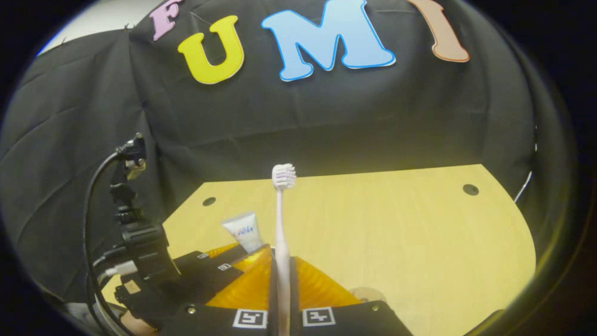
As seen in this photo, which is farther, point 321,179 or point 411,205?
point 321,179

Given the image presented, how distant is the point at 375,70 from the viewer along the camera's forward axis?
43.6cm

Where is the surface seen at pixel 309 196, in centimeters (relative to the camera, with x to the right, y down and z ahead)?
(3.3, 9.7, 56.9)

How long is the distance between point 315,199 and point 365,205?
5.79 inches

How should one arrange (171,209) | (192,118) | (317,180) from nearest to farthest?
1. (317,180)
2. (192,118)
3. (171,209)

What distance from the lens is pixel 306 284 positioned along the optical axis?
9.7 cm

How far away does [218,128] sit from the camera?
2.435 feet

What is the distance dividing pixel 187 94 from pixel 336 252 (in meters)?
0.867

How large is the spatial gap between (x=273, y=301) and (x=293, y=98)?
2.003ft

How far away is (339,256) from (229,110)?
2.187 feet

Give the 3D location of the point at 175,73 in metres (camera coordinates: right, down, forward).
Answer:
(-0.540, -0.502, 0.643)

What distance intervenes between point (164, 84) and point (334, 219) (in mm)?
980

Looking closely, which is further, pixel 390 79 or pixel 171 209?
pixel 171 209

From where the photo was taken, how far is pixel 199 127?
2.518ft

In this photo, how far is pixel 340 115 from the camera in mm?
562

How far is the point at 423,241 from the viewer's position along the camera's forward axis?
311mm

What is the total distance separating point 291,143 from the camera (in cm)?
67.9

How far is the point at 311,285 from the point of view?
9.6 centimetres

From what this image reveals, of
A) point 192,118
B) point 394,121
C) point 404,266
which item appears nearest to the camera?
point 404,266

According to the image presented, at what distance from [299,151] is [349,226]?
365 millimetres

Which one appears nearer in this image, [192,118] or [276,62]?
[276,62]

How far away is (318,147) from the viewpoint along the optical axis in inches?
25.67

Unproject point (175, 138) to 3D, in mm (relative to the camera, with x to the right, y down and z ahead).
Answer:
(-632, -185, 843)
